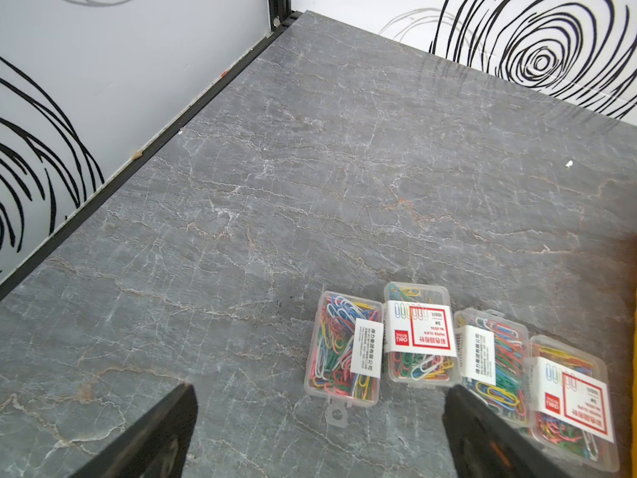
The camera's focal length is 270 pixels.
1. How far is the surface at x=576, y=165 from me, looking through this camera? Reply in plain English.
Looks like 32.9 cm.
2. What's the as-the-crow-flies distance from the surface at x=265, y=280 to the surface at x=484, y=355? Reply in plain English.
Around 17.8 cm.
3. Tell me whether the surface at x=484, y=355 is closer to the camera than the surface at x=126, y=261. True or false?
True.
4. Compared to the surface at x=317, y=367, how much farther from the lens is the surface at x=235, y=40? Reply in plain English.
The surface at x=235, y=40 is farther by 25.1 cm.
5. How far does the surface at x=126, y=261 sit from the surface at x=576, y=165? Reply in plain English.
About 50.8 cm, straight-line.
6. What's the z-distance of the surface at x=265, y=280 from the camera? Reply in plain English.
It's 23.5 cm away.
